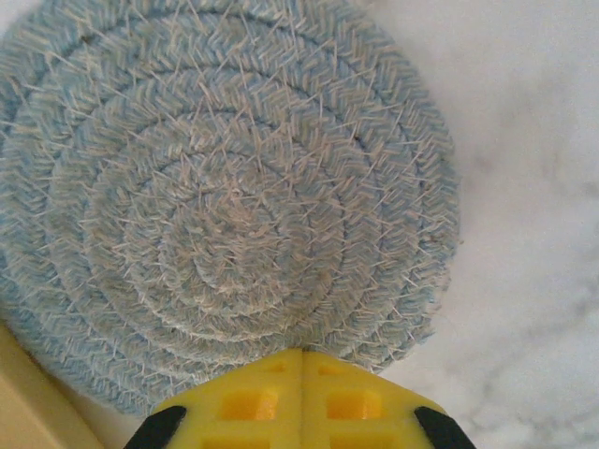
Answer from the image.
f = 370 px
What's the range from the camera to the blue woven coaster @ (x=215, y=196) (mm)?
Its depth is about 78 mm.
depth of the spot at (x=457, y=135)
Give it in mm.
About 76 mm.
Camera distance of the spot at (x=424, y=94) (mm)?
About 72 mm from the camera.
